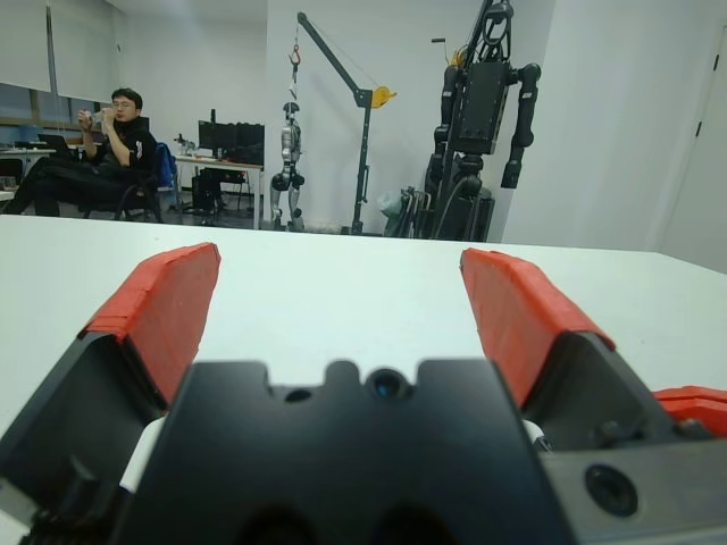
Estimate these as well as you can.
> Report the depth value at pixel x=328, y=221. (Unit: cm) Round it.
It's 315cm away.
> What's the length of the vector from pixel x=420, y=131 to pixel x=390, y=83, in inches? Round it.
About 18in apart.
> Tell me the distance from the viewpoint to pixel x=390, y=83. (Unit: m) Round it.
It's roughly 2.78m from the lens.
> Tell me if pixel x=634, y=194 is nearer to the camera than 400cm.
yes
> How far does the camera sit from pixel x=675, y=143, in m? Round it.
I'd estimate 2.45m.
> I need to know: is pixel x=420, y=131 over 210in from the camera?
no
